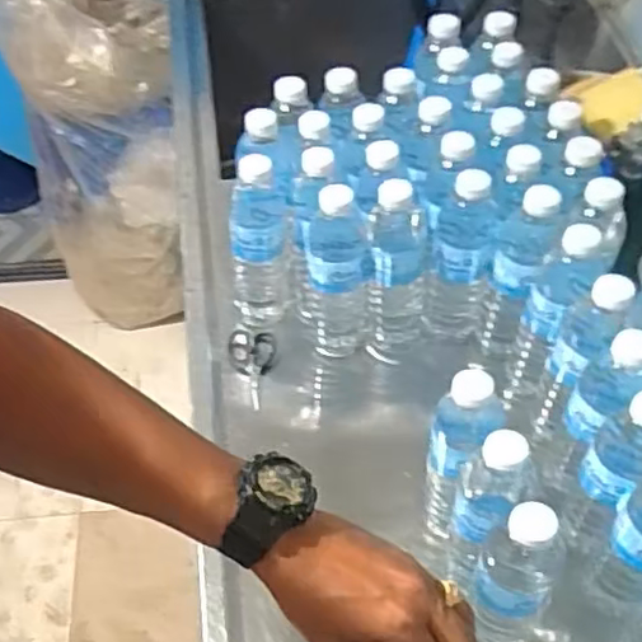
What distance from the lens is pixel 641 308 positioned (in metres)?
0.729

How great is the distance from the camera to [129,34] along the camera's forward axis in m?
1.569

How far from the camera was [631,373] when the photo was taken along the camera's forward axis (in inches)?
26.37

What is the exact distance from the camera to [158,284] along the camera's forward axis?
183.8 centimetres

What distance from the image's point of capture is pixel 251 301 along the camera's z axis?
942mm

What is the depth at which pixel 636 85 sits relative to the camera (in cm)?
102.2

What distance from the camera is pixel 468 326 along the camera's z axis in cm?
87.6

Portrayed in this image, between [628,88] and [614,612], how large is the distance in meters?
0.645

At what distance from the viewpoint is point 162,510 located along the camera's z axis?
44.5cm

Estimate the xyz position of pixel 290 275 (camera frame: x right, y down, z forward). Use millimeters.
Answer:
(-40, -48, 958)

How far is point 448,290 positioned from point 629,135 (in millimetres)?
252

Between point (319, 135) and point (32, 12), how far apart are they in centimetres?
86.7

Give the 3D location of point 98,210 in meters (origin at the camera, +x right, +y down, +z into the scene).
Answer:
(-0.497, -0.232, 1.754)

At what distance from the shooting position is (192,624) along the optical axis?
147.6 centimetres

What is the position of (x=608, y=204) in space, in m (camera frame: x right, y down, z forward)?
(0.257, -0.098, 0.763)

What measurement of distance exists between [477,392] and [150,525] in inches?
46.40
